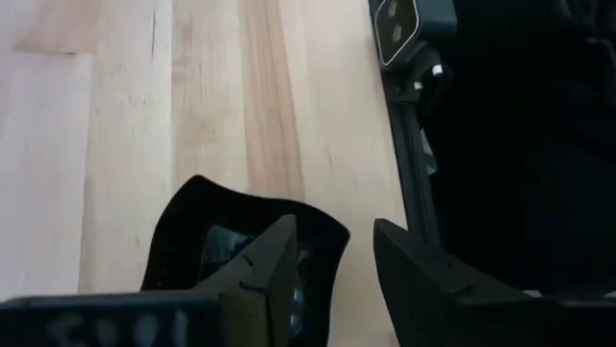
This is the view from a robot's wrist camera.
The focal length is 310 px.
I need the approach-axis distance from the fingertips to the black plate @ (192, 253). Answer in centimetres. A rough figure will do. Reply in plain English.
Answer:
Along the tool axis, the black plate @ (192, 253) sits beyond the tool tip by 7 cm.
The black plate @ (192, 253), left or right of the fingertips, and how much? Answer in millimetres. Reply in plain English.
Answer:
The horizontal offset in the image from the tool tip to the black plate @ (192, 253) is 82 mm to the left.
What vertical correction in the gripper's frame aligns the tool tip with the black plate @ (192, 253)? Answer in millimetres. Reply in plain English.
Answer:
For the arm to point straight at the black plate @ (192, 253), its up/down shift in the end effector's frame is 53 mm down.
